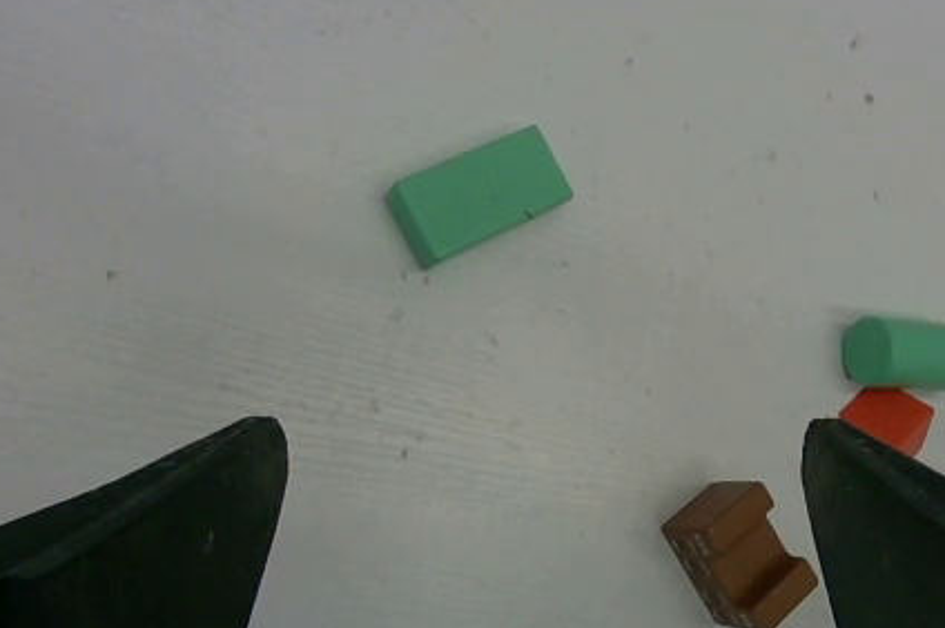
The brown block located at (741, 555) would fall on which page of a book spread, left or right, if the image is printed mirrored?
left
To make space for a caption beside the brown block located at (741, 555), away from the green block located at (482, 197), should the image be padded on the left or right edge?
right
